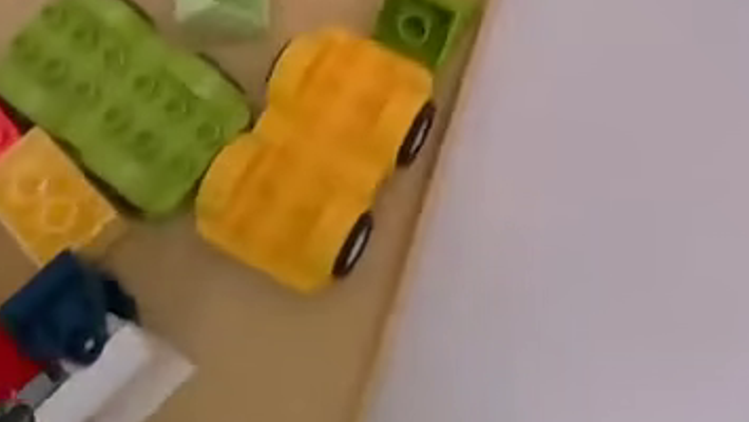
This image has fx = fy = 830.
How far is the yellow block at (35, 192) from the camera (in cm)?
31.4
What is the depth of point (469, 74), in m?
0.338
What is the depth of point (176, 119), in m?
0.310
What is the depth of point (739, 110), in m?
0.337
